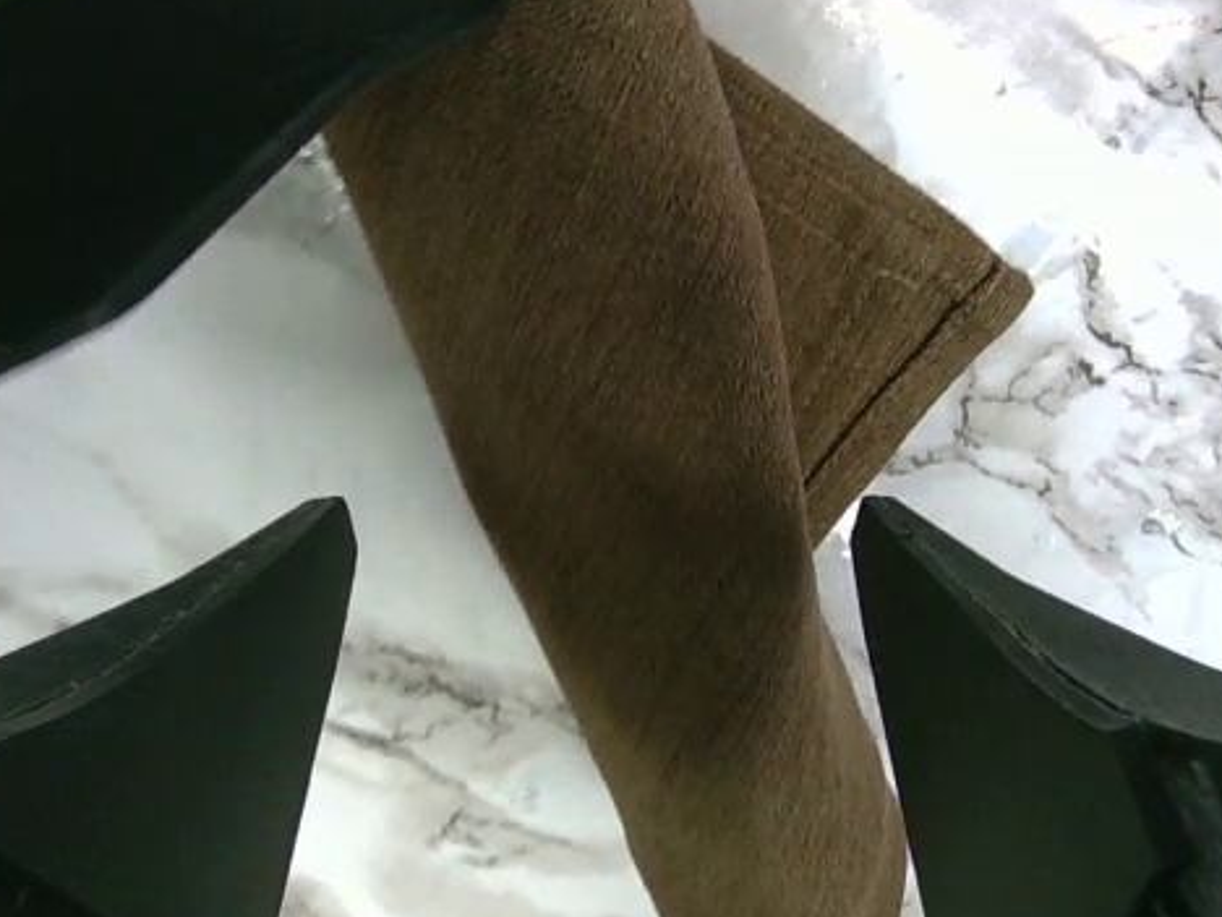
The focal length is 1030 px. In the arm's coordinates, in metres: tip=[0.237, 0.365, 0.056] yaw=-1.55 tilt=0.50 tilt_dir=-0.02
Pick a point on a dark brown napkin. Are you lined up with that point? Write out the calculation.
Dark brown napkin: pixel (682, 317)
Going straight down, the gripper lands at: (599, 525)
Gap right in the image ≈ 0.012 m
Gap up in the image ≈ 0.032 m
Image right, in the arm's axes = (cos(yaw), sin(yaw)) = (cos(-1.55), sin(-1.55)) = (0.021, -1.000)
Image up, in the arm's axes = (-sin(yaw), cos(yaw)) = (1.000, 0.021)
Move = gap right × image right + gap up × image up = 0.012 × (0.021, -1.000) + 0.032 × (1.000, 0.021) = (0.032, -0.011) m
Target = tip + move = (0.237, 0.365) + (0.032, -0.011) = (0.269, 0.354) m
Length of the move = √(0.032² + (-0.011)²) = 0.034 m
Lined up (within 0.02 m)? 0.034 ≥ 0.02, so no
